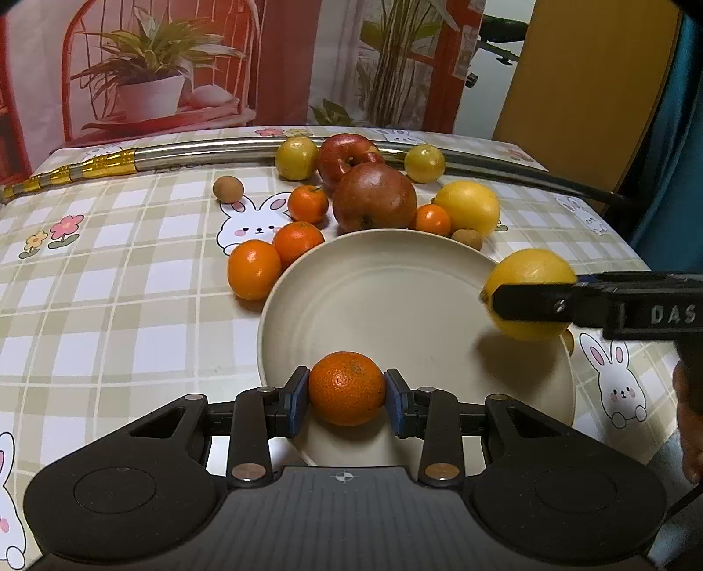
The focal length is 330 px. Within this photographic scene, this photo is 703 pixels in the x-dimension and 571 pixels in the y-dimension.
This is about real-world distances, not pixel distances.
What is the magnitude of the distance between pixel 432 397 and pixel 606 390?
21.0 cm

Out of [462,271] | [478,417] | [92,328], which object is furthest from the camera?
[462,271]

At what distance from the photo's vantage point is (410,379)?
181mm

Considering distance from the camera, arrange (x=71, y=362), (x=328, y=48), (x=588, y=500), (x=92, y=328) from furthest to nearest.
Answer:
(x=328, y=48) → (x=92, y=328) → (x=71, y=362) → (x=588, y=500)

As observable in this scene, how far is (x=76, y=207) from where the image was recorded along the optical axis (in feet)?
0.840

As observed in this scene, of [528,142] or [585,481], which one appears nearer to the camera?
[585,481]

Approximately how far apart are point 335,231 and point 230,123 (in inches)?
20.07

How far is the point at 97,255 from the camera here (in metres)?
0.217

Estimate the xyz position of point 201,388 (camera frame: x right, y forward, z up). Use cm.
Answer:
(-7.9, 16.4, -5.2)

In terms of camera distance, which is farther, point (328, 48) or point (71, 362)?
point (328, 48)

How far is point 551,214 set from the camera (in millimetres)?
379

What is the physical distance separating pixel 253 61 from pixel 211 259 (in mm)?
532

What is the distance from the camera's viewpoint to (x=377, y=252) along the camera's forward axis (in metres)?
0.234

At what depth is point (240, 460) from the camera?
0.207 feet

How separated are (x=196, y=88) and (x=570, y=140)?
789mm

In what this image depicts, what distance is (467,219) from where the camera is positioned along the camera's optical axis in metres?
0.259

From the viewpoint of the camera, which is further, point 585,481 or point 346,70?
point 346,70

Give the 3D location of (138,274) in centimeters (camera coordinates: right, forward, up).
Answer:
(-15.5, 21.1, 1.5)

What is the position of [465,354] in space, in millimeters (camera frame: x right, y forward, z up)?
(77, 197, -38)

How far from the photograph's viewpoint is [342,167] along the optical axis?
0.284 meters

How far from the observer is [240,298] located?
212 mm

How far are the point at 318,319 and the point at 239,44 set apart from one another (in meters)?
0.606

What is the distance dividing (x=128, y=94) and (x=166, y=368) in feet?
2.061
